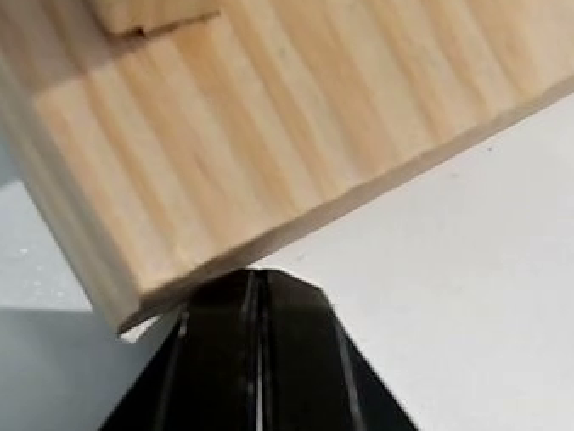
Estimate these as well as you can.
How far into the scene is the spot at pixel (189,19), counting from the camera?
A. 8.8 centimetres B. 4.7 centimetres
A
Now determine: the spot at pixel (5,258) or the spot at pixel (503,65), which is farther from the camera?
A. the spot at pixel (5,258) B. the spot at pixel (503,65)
B
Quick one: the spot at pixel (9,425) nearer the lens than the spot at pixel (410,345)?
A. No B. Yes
B
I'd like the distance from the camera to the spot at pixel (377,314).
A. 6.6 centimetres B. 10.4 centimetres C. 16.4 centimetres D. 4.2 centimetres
B
